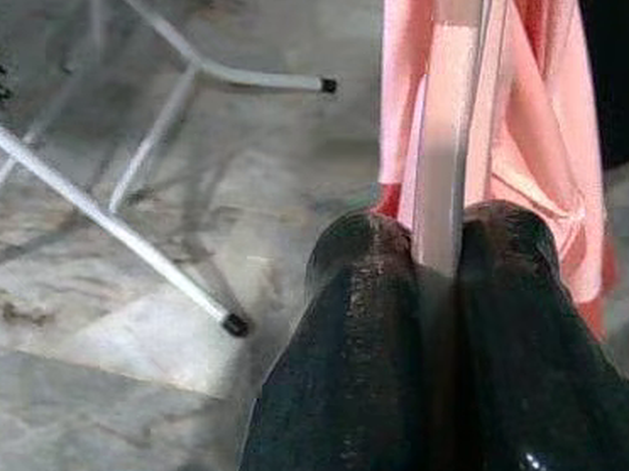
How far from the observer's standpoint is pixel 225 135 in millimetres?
1221

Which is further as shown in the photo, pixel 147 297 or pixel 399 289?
pixel 147 297

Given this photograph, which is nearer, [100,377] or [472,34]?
[472,34]

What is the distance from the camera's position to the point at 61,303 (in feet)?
3.54

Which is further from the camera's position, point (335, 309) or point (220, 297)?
point (220, 297)

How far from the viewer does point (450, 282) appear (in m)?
0.08

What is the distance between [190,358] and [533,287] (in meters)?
0.94

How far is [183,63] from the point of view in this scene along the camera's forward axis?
1.37m

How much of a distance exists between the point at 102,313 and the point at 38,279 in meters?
0.14

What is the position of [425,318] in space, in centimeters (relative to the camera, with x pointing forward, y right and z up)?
(7.8, 1.3, -1.0)

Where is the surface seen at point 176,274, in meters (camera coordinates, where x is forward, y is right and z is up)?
(0.971, -0.189, -0.053)

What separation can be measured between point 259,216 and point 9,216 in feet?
1.47

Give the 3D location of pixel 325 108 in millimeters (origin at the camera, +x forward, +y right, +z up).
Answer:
(1212, 21, 226)

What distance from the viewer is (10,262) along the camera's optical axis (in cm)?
115.0

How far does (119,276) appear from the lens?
3.563 feet

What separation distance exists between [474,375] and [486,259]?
0.01 m

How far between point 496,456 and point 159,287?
102.9cm

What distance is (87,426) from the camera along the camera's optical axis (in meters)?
0.95

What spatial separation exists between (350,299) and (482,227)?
0.070 feet

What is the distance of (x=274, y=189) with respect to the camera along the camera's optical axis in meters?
1.12

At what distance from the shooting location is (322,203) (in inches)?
42.72
